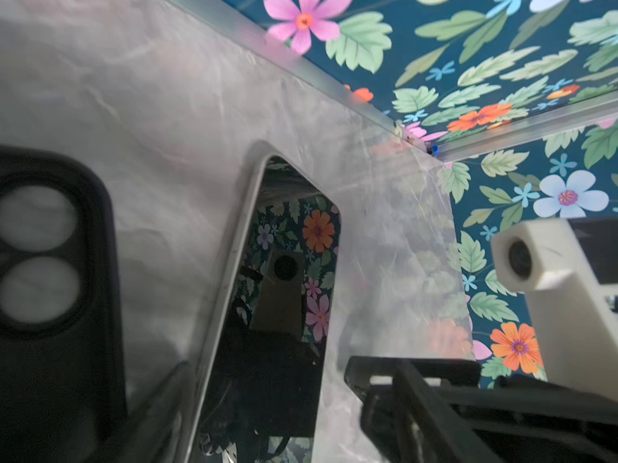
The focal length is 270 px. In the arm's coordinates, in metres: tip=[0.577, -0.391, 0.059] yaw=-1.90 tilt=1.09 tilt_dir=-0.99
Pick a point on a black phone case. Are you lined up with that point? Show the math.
Black phone case: pixel (6, 297)
Spot straight below the gripper: (235, 369)
Gap right in the image ≈ -0.073 m
Gap up in the image ≈ 0.024 m
Image right, in the arm's axes = (cos(yaw), sin(yaw)) = (cos(-1.90), sin(-1.90)) = (-0.323, -0.946)
Image up, in the arm's axes = (-sin(yaw), cos(yaw)) = (0.946, -0.323)
Move = gap right · image right + gap up · image up = -0.073 · (-0.323, -0.946) + 0.024 · (0.946, -0.323) = (0.046, 0.061) m
Goal = tip + move = (0.577, -0.391) + (0.046, 0.061) = (0.623, -0.330) m
Length of the move = √(0.046² + 0.061²) = 0.076 m
Lined up (within 0.02 m)? 0.076 ≥ 0.02, so no
